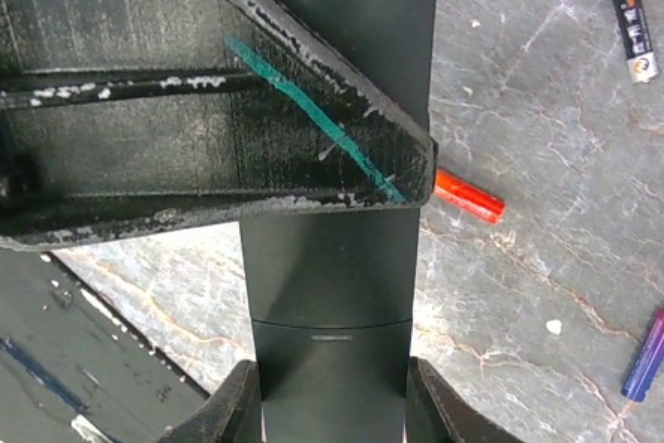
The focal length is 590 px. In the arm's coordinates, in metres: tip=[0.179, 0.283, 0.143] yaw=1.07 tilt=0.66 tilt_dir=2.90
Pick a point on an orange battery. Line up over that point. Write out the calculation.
Orange battery: pixel (452, 189)
Where the gripper would land: (335, 370)
Offset right in the image ≈ 0.028 m
Offset up in the image ≈ 0.038 m
Image right, in the arm's axes = (cos(yaw), sin(yaw)) = (cos(1.07), sin(1.07)) = (0.480, 0.877)
Image up, in the arm's axes = (-sin(yaw), cos(yaw)) = (-0.877, 0.480)
Move = offset right × image right + offset up × image up = 0.028 × (0.480, 0.877) + 0.038 × (-0.877, 0.480) = (-0.020, 0.043) m
Target = tip + move = (0.179, 0.283) + (-0.020, 0.043) = (0.159, 0.326) m
Length of the move = √((-0.020)² + 0.043²) = 0.047 m
Already lined up (within 0.02 m)? 0.047 ≥ 0.02, so no
